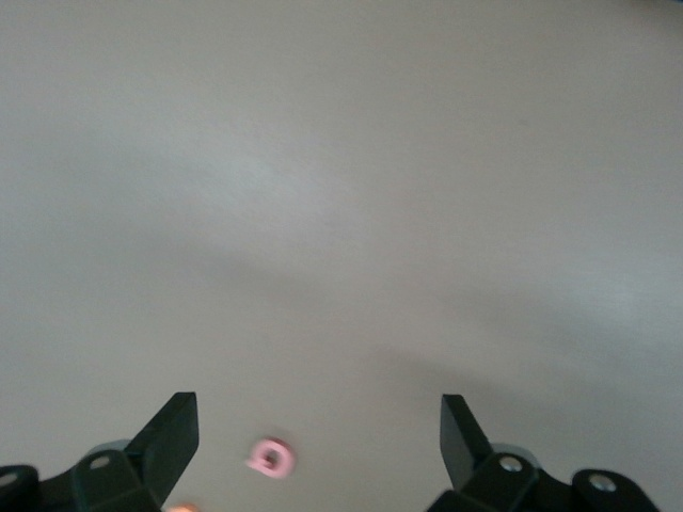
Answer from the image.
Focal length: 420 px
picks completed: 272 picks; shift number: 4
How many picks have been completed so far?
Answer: So far, 272 picks have been completed.
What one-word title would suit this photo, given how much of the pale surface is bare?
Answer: Emptiness
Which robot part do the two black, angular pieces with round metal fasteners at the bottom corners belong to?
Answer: Gripper
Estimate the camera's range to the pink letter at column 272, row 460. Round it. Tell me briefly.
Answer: Depth: 37 cm.
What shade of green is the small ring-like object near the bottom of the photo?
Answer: It isn't green at all; it is pink.
